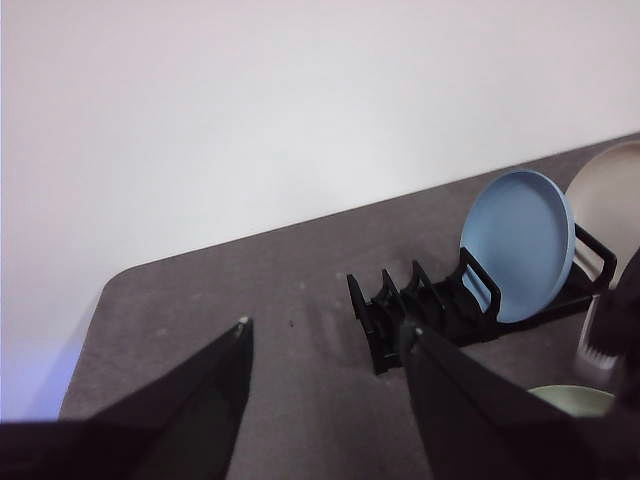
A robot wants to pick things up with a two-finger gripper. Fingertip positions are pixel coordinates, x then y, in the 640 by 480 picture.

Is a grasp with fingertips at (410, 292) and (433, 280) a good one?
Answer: Yes

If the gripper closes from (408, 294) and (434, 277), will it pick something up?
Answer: Yes

